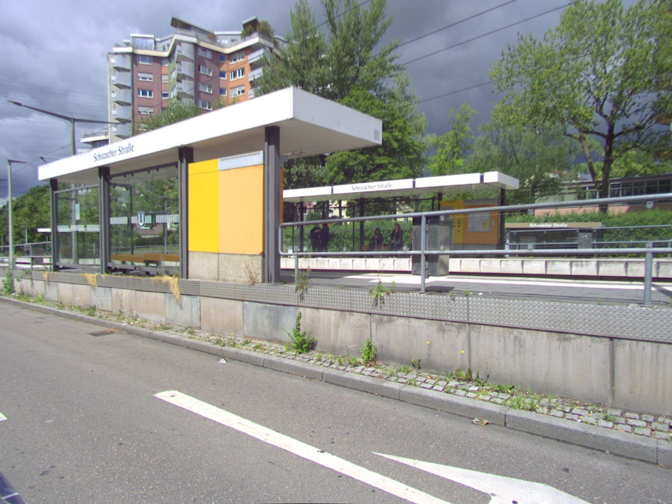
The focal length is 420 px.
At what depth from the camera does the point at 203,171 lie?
283 inches

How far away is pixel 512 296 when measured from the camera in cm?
422

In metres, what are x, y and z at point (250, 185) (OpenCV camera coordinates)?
(-1.33, -1.00, 6.43)

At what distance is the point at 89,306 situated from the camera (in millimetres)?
10267

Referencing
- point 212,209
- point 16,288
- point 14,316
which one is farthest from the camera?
point 16,288

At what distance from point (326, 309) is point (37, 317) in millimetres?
8541

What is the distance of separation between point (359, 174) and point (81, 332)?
29.5m

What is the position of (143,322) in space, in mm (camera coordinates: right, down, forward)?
(-3904, 1387, 8224)

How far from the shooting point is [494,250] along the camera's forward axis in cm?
431

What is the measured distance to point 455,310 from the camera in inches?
174

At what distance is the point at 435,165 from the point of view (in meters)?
62.6

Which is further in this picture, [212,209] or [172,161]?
[172,161]

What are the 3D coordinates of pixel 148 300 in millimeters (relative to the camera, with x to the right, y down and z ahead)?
(-3835, 954, 8322)

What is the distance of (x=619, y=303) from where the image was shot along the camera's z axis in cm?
368

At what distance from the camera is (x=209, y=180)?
7.06m

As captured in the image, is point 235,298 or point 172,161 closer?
point 235,298

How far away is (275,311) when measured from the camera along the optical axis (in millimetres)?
6123

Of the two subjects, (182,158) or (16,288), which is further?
(16,288)

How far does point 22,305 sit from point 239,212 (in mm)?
9694

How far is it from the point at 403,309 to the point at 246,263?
2781mm

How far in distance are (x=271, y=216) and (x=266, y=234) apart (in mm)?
286

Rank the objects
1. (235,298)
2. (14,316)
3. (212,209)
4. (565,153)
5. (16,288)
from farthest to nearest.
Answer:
(565,153) → (16,288) → (14,316) → (212,209) → (235,298)

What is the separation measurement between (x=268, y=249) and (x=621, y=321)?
4288 mm
